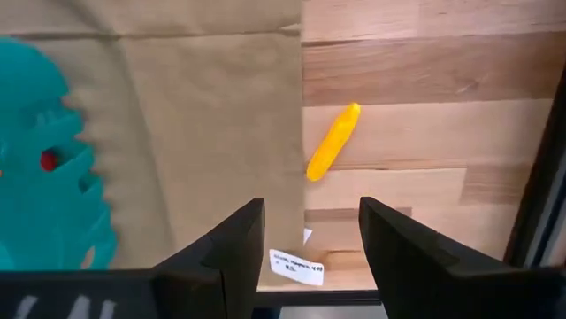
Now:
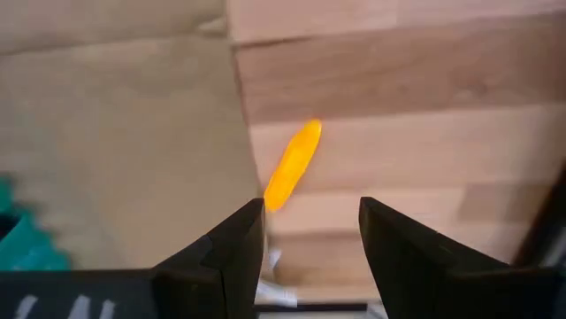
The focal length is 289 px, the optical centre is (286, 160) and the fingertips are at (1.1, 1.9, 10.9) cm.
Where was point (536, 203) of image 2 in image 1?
[522, 185]
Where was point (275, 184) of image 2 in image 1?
[318, 158]
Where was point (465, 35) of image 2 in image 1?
[462, 45]
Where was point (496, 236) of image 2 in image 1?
[492, 216]
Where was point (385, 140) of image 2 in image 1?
[405, 123]
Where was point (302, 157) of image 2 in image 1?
[342, 134]
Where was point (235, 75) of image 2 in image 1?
[301, 66]
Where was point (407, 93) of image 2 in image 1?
[422, 86]
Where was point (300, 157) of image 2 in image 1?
[341, 134]
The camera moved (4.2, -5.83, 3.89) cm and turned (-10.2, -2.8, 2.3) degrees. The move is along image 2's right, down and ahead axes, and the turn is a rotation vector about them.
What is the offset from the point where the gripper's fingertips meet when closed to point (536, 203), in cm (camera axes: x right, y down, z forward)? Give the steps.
Match in image 1: (522, 185)
Lens distortion: small
Without the rotation = (522, 185) rotated by (10.2, 2.8, -2.3) degrees = (547, 123)
Disparity in y = 123 - 203 = -80 px
Pixels from centre = 123 - 160 = -37 px
Depth = (focal length × move down - pixels from centre × move ahead) / disparity = (289 × (-5.83) - (-37) × 3.89) / (-80) = (-1684.87 - (-143.93)) / (-80) = -1540.94 / (-80) = 19.3 cm
Right of the camera ≈ 16.9 cm
Down from the camera ≈ 2.9 cm
Offset = (right, down, depth) - fingertips = (16.9, 2.9, 19.3) - (1.1, 1.9, 10.9) = (15.8, 1.0, 8.4) cm
Would closing now pinch that exact spot? no
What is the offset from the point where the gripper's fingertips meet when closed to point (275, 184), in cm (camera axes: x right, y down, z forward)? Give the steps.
Match in image 1: (318, 158)
Lens distortion: small
Without the rotation = (318, 158) rotated by (10.2, 2.8, -2.3) degrees = (332, 104)
Disparity in y = 104 - 184 = -80 px
Pixels from centre = 104 - 160 = -56 px
Depth = (focal length × move down - pixels from centre × move ahead) / disparity = (289 × (-5.83) - (-56) × 3.89) / (-80) = (-1684.87 - (-217.84)) / (-80) = -1467.03 / (-80) = 18.3 cm
Right of the camera = (x - centre x) × depth / focal length = (275 - 286) × 18.3 / 289 = -0.7 cm
Down from the camera = (y - centre y) × depth / focal length = (184 - 160) × 18.3 / 289 = 1.5 cm
Offset = (right, down, depth) - fingertips = (-0.7, 1.5, 18.3) - (1.1, 1.9, 10.9) = (-1.8, -0.4, 7.4) cm
Would closing now pinch that exact spot? no
